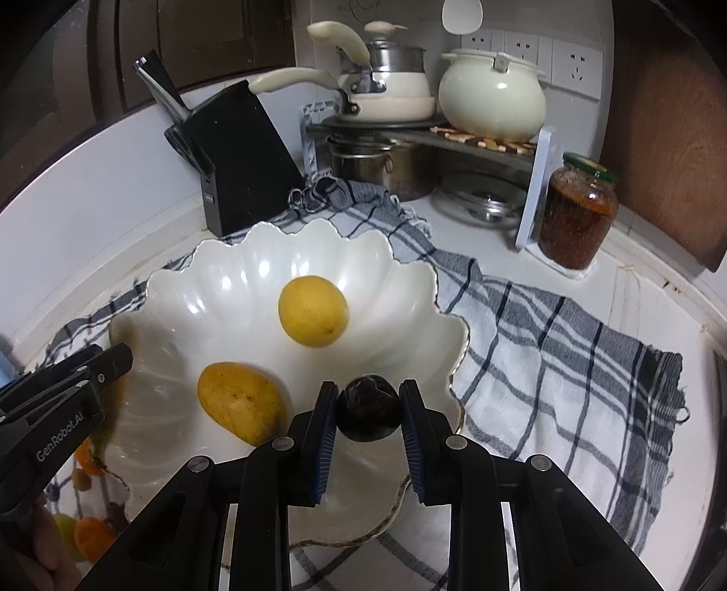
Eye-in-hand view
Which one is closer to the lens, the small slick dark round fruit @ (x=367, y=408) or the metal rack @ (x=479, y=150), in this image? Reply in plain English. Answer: Going with the small slick dark round fruit.
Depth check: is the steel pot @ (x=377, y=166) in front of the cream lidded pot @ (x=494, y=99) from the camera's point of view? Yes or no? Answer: no
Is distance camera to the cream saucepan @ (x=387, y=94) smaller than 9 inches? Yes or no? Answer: no
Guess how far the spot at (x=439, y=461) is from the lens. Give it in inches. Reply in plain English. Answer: I'd say 2.6 inches.
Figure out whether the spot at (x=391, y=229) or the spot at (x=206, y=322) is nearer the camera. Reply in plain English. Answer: The spot at (x=206, y=322) sits closer.
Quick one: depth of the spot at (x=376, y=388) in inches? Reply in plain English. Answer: That's 4.3 inches.
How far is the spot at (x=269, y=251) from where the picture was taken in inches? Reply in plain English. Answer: Roughly 11.0 inches.
